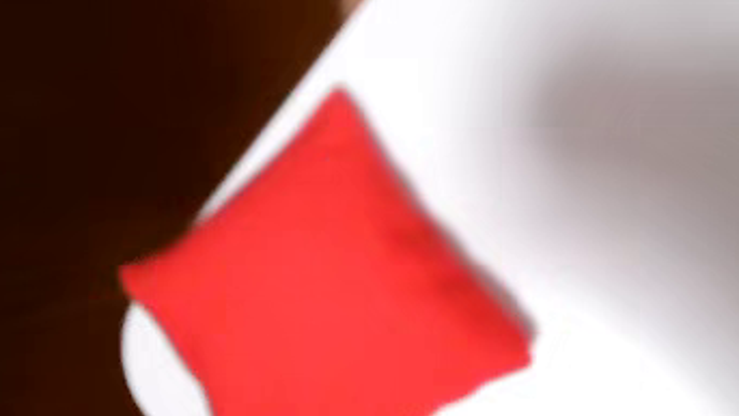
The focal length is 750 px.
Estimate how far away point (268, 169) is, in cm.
23.4
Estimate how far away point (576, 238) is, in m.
0.21
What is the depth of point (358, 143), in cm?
22.5
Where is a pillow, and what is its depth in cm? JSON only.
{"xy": [324, 309], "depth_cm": 21.1}
